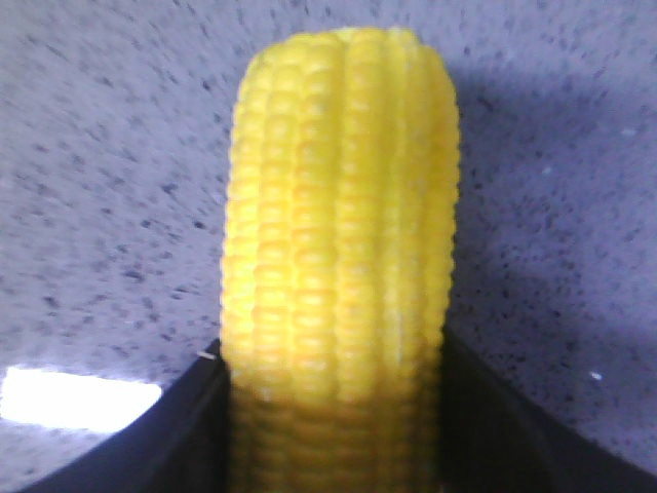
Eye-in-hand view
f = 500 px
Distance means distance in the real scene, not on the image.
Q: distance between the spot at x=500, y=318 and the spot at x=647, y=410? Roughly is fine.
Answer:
Around 5 centimeters
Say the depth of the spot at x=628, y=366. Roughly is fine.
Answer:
Around 16 centimeters
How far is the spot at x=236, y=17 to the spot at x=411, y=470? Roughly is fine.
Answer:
Around 14 centimeters
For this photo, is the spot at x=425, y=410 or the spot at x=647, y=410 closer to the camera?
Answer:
The spot at x=425, y=410
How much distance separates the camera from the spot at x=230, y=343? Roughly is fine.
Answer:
Around 10 centimeters
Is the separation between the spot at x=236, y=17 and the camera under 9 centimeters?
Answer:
No
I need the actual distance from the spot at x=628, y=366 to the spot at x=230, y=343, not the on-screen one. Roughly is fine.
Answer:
Around 13 centimeters
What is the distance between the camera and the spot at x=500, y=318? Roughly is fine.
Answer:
Around 16 centimeters
